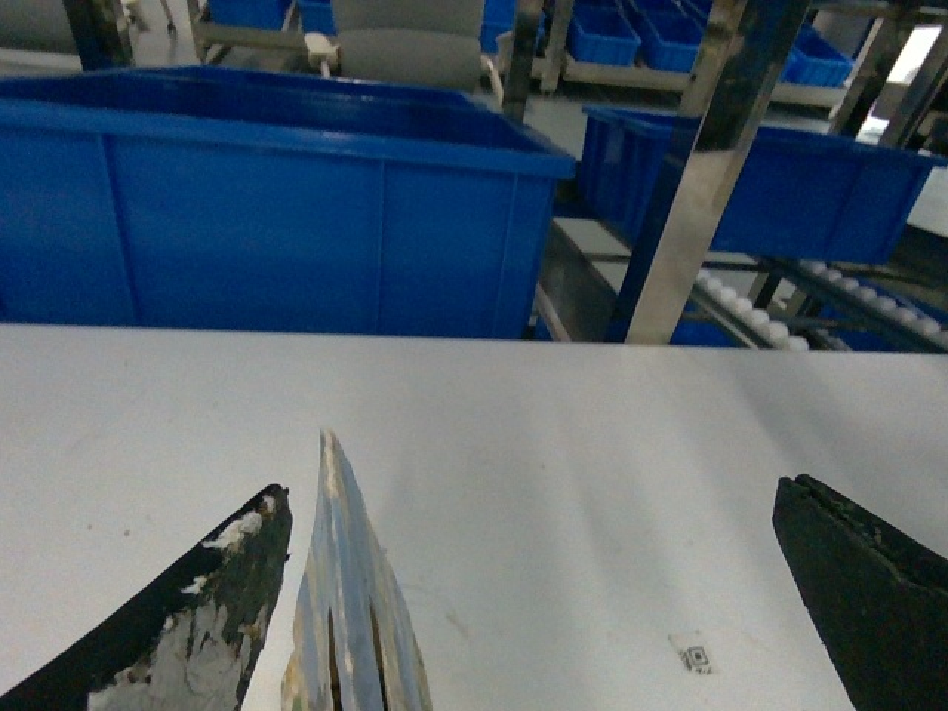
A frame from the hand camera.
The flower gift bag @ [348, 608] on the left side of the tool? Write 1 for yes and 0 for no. 1
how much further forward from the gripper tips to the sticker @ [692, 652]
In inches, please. About 3.9 in
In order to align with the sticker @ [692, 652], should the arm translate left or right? Right
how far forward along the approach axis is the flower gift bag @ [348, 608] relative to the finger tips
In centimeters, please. About 1.7 cm
